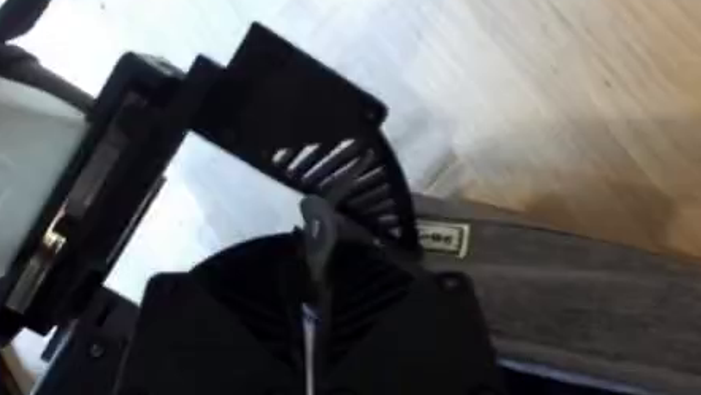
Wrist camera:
Input: Check: the spot at pixel <151, 260> nearer than 20 centimeters to camera?
Output: No.
Input: Of the spot at pixel <170, 42> and the spot at pixel <205, 305>, which has the smaller depth?
Output: spot at pixel <205, 305>
Input: At what distance from the camera does the spot at pixel <232, 260> appear (centimeters)? No need to be exact. Digits only.
Output: 16
Input: distance from camera to the spot at pixel <516, 187> (centimeters)? No need to be exact. Digits only.
Output: 28
Input: Between the spot at pixel <229, 102> and the spot at pixel <424, 149>, which is further from where the shot was taken?
Output: spot at pixel <424, 149>
Input: Please compute the straight-line distance between the spot at pixel <170, 42> and the spot at pixel <205, 305>. Give it in centimeters. No need to be exact. Digits only.
Output: 25
Input: Estimate, in the real 3D scene, the distance from the spot at pixel <229, 102> to the spot at pixel <516, 187>. Give it in centimeters. No need to be exact. Digits only.
Output: 16
